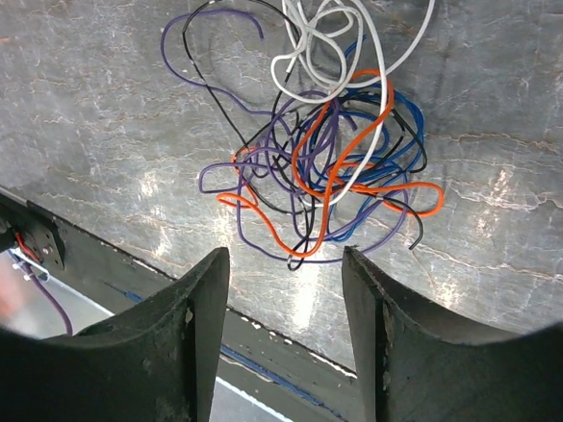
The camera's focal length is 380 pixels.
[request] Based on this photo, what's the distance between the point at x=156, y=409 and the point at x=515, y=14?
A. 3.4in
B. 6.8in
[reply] B
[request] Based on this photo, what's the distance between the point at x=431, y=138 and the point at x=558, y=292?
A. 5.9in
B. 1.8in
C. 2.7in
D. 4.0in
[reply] D
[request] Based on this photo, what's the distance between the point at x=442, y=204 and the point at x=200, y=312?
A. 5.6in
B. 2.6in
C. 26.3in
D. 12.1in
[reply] A
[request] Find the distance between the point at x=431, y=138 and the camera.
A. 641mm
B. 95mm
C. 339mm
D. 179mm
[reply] D
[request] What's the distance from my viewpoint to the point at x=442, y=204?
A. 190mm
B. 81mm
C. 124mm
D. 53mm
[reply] A
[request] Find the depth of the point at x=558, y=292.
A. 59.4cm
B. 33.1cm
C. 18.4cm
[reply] C
